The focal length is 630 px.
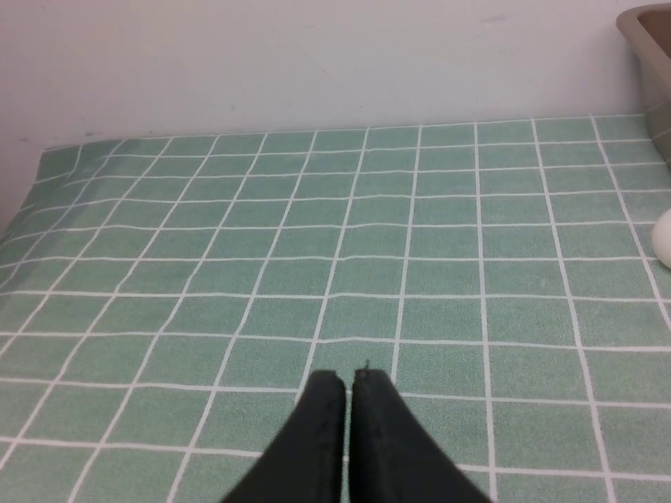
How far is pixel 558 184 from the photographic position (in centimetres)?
44.1

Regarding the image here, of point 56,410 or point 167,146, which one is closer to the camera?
point 56,410

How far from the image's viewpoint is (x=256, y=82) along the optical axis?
0.587m

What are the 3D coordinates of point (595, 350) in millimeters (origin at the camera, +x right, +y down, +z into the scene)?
(130, 50, 316)

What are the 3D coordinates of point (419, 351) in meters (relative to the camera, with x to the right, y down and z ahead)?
(0.044, 0.052, 0.329)

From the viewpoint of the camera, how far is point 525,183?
448 millimetres

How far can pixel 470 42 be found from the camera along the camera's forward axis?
535 mm

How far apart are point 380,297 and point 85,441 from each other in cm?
17.9

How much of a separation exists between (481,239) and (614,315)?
0.313ft

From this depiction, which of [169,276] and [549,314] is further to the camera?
[169,276]

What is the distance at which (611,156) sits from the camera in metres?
0.463

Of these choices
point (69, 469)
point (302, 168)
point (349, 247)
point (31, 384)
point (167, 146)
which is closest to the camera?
point (69, 469)

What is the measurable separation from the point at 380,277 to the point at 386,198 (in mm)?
101

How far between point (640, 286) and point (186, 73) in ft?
1.421

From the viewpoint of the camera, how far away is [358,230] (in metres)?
0.445

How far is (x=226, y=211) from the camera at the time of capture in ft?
1.660

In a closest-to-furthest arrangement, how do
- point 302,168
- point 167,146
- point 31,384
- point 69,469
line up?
point 69,469
point 31,384
point 302,168
point 167,146

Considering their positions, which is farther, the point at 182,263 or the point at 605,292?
the point at 182,263

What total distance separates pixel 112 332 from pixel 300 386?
144 mm

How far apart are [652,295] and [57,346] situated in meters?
0.357

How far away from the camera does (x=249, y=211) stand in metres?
0.499

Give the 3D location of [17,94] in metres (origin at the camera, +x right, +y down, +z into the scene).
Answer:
(-0.315, -0.156, 0.630)

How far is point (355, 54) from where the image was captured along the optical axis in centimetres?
55.6
